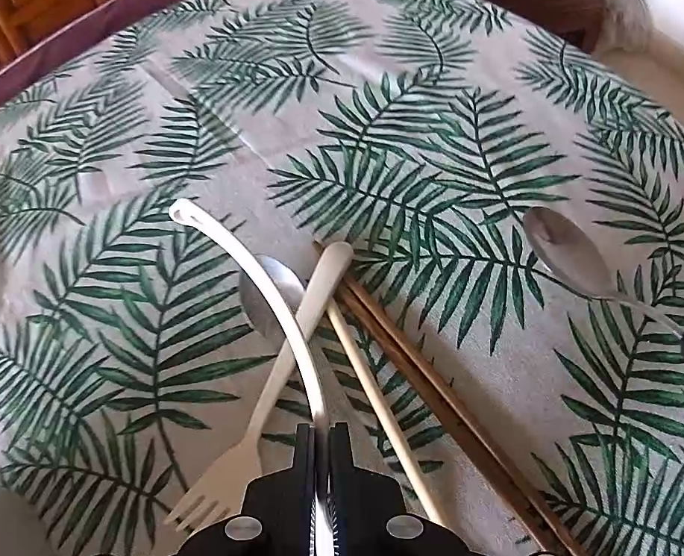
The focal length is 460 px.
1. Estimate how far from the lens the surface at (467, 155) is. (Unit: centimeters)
26.1 centimeters
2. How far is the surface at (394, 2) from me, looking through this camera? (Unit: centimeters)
39.2 centimeters
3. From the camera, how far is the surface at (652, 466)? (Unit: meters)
0.155 meters
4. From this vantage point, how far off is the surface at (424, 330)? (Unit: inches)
7.9 inches
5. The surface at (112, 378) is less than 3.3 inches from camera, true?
no
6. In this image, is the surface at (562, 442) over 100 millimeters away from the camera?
yes
